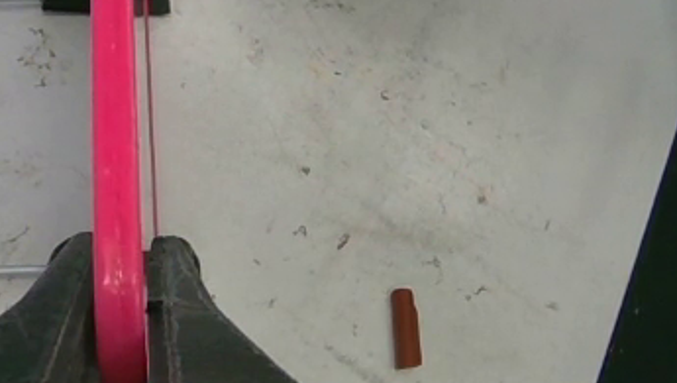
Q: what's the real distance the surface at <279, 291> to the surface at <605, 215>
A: 8.5 inches
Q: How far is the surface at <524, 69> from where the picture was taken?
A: 22.5 inches
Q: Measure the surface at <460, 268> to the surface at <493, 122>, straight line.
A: 4.1 inches
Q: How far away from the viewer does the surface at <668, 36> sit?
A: 25.1 inches
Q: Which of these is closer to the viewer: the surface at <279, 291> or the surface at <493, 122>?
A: The surface at <279, 291>
